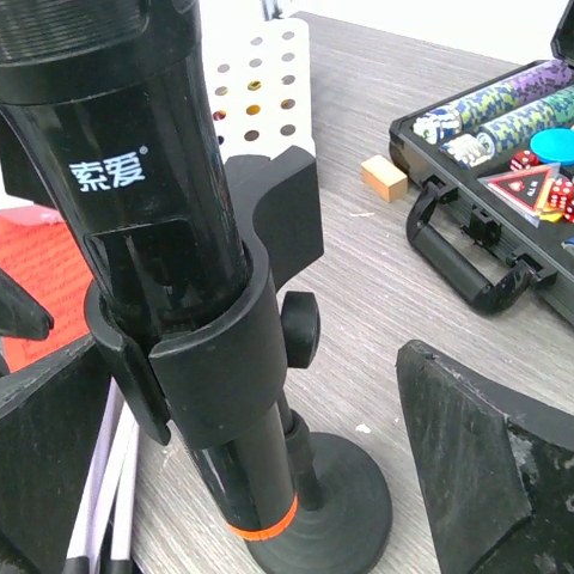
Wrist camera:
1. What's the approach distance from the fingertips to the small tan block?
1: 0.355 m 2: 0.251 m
1
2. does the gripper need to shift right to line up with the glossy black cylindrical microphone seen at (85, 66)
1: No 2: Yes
1
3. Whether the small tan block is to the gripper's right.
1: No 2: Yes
2
